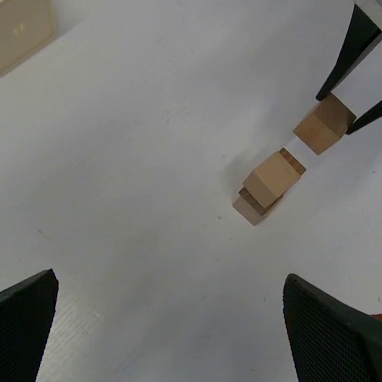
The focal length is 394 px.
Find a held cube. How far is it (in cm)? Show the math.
Location: (323, 126)
Opposite edges: (306, 144), (344, 106)
Size in the image = sqrt((344 - 306)^2 + (144 - 106)^2) = 54 px
True size ≈ 4.3 cm
Distance = focal length * true size / size in the image = 394 * 4.3 / 54 = 31.4 cm
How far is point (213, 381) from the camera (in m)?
0.34
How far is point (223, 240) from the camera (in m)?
0.37
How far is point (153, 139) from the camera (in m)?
0.39
